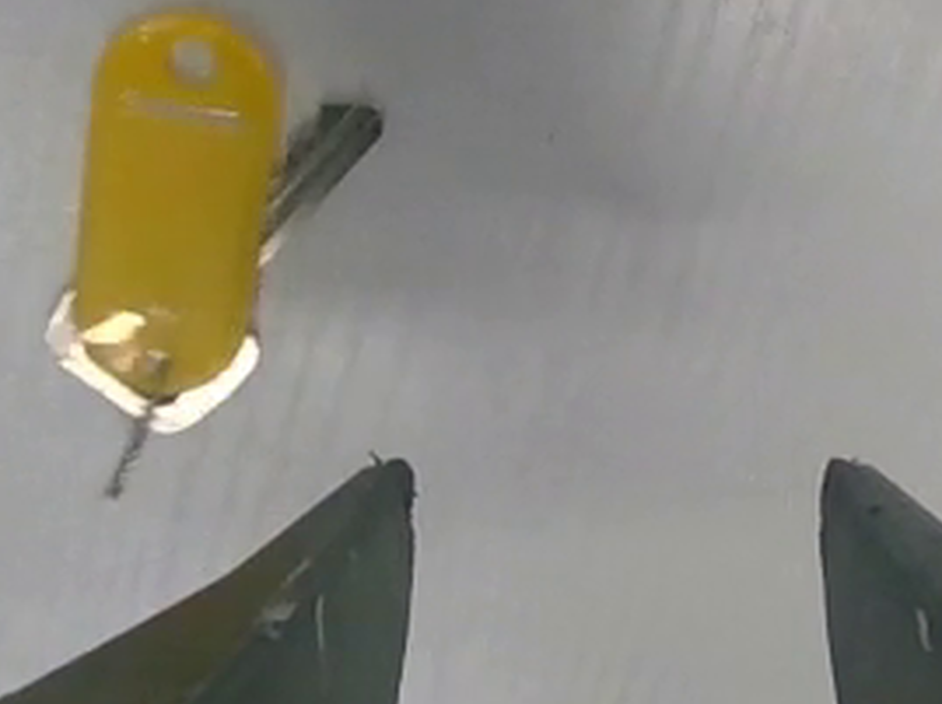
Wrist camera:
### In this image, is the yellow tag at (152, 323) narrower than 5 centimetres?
Yes

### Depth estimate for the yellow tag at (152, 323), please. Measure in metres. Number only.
0.173

